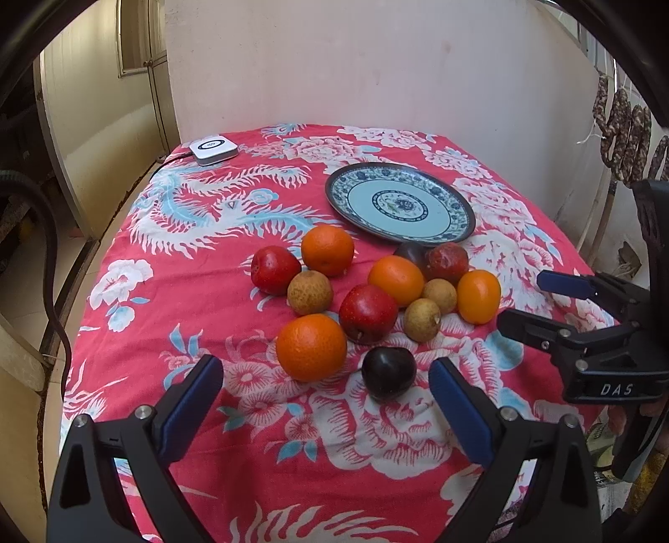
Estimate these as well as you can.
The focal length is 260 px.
The dark plum at <389, 373> sits 10.8 centimeters from the camera.
From the camera's viewpoint, the farther of point <187, 143> and the red floral tablecloth at <189, 267> is point <187, 143>.
The camera sees the plate at <443, 234> at a depth of 20.5 centimeters.
Straight-line distance, the red floral tablecloth at <189, 267> to the plate at <443, 234>: 21.2 centimeters.
Relative to the camera, point <298, 477> sits at a depth of 9.3 centimeters.
The depth of point <256, 200> is 23.1 centimeters.
Of point <363, 253> and point <307, 389>, the shallower in depth is point <307, 389>.
